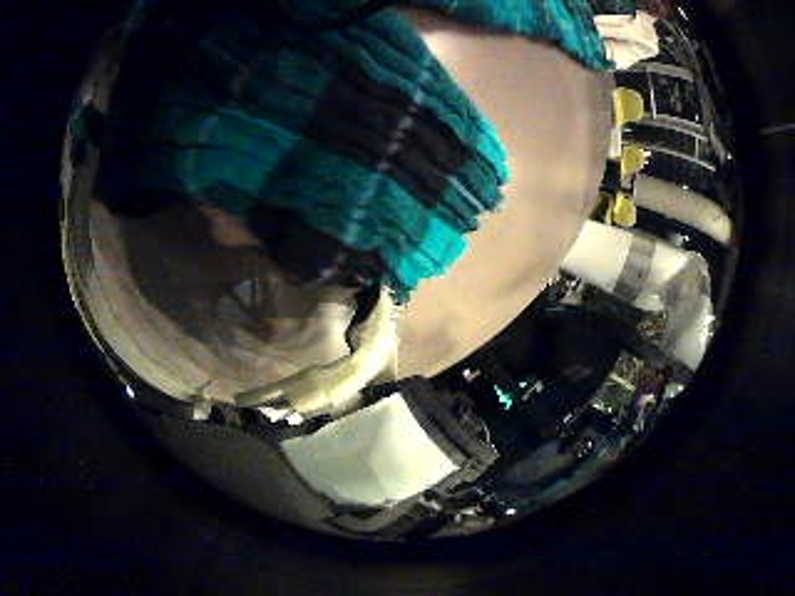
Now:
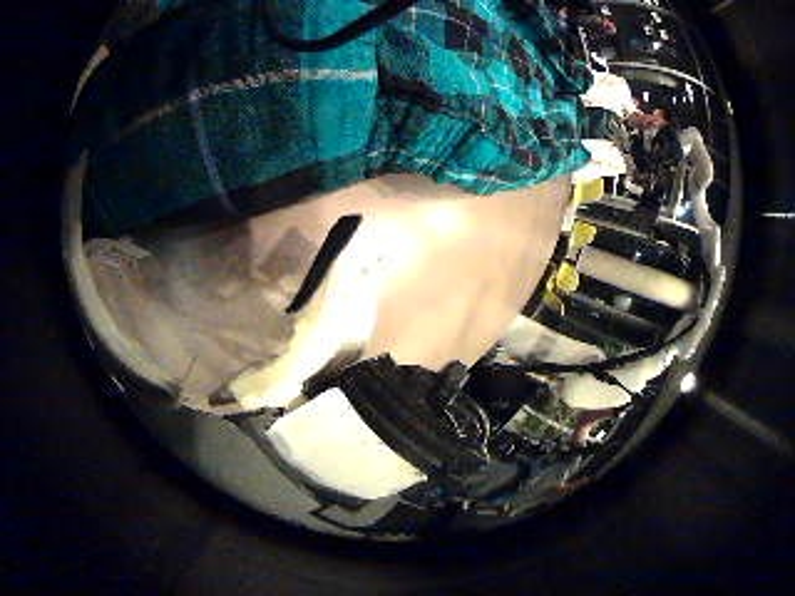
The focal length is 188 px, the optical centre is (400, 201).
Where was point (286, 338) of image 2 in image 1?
moved
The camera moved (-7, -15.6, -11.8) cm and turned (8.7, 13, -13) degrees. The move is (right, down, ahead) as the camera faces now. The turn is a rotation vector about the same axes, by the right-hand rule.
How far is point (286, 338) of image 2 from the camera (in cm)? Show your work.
Match in image 1: it moved, so can't triangulate
Depth ≈ 7.7 cm
